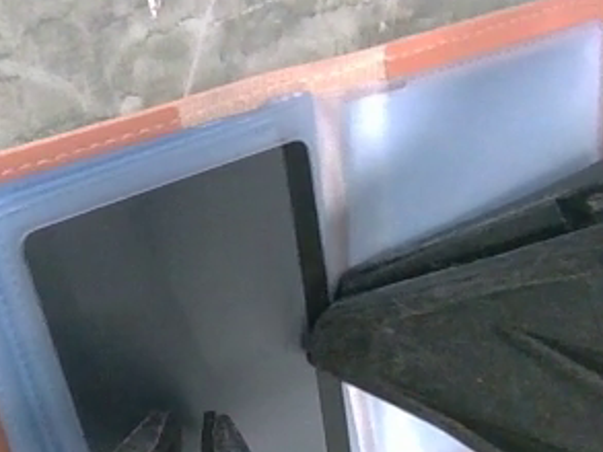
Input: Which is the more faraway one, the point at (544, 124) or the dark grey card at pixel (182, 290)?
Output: The point at (544, 124) is more distant.
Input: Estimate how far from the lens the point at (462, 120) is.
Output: It's about 175 millimetres away.
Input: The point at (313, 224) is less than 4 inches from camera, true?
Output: no
